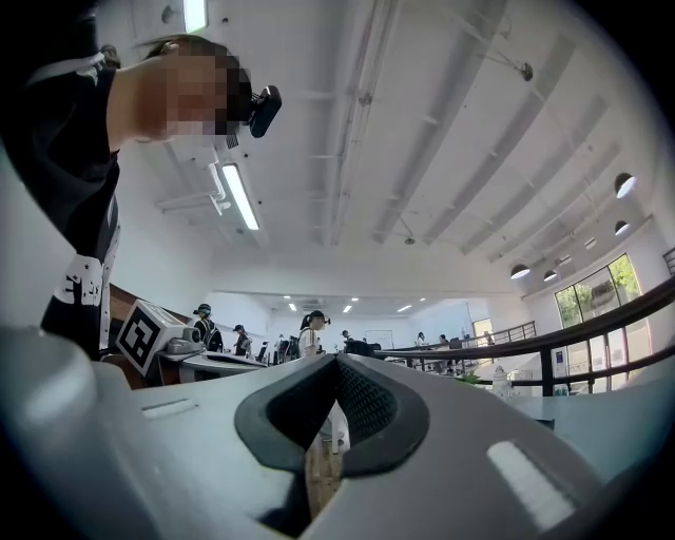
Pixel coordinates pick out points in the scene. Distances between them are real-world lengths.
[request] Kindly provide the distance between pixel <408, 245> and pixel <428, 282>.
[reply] Roughly 4 feet.
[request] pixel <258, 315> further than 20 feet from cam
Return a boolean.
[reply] false
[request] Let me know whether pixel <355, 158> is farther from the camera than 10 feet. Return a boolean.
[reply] false
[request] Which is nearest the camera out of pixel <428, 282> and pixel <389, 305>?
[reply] Pixel <428, 282> is nearer.
